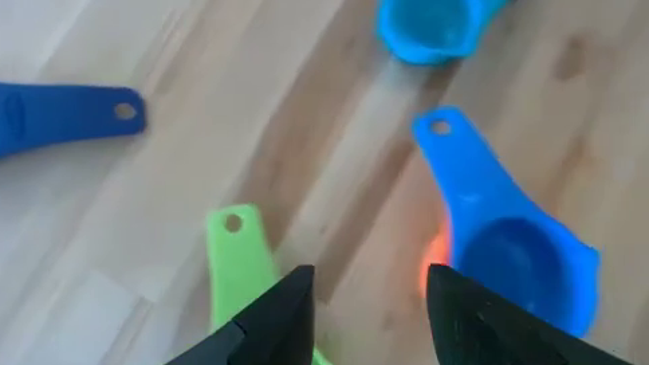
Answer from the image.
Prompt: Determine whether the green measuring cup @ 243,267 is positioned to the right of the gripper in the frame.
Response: no

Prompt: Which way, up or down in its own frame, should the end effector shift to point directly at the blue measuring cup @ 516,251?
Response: To aim directly at the blue measuring cup @ 516,251, the end effector must shift, in its own frame, down.

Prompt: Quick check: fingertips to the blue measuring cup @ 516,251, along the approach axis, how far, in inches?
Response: Along the gripper's pointing direction, the blue measuring cup @ 516,251 lies ahead of the fingertips by 5.0 inches.

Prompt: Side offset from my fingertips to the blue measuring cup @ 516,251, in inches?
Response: The off-center distance of the blue measuring cup @ 516,251 from the gripper centerline is 3.6 inches right.

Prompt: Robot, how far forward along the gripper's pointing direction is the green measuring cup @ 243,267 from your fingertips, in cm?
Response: In the gripper's forward direction, the gap from the tips to the green measuring cup @ 243,267 measures 11.3 centimeters.

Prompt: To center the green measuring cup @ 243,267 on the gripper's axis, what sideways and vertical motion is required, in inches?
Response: The sideways and vertical offset from the gripper's axis to the green measuring cup @ 243,267 is 2.4 inches left and 2.1 inches down.

